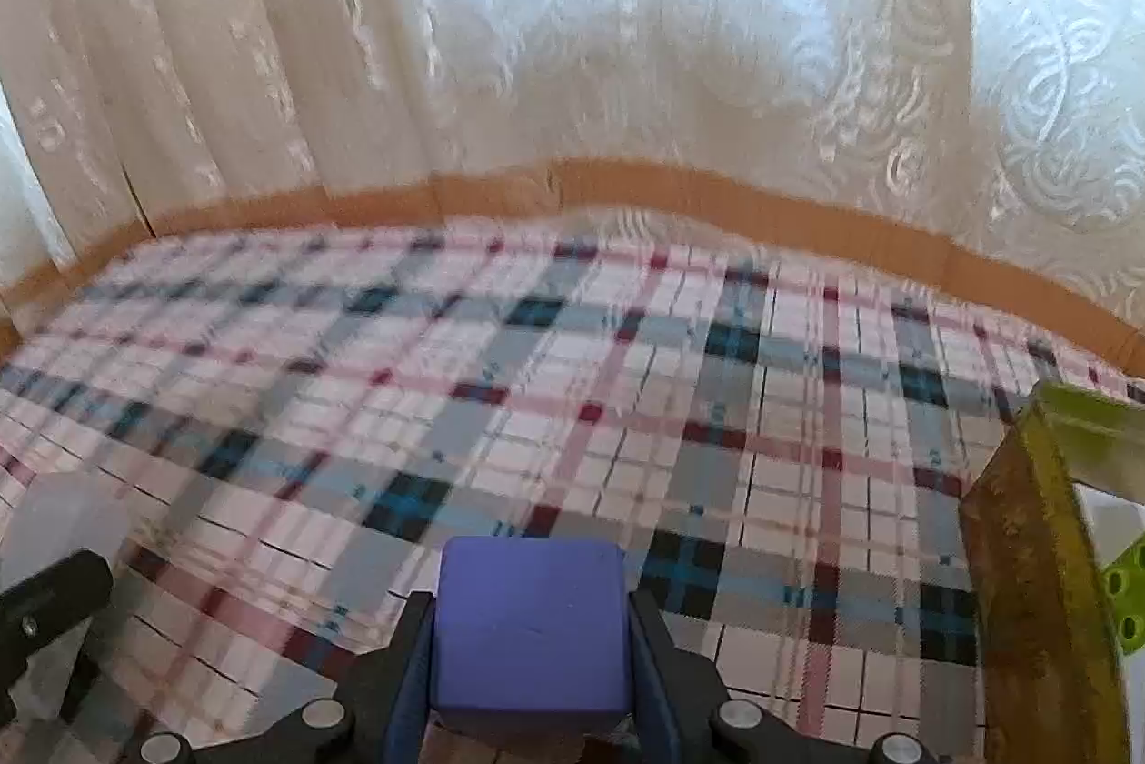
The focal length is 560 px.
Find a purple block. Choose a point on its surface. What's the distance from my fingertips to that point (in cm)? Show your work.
Where the fingertips would meet: at (531, 617), depth ≈ 12.9 cm
Purple block: at (532, 651), depth ≈ 10.3 cm
Forward = object depth - fingertip depth = 10.3 - 12.9 = -2.6 cm
Right of the fingertips ≈ 0.0 cm
Down from the fingertips ≈ -0.1 cm
Straight-line distance = √(forward² + right² + down²) = √((-2.6)² + 0.0² + (-0.1)²) = 2.6 cm
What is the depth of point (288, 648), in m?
0.14
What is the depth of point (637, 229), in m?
0.27
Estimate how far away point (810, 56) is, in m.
0.17
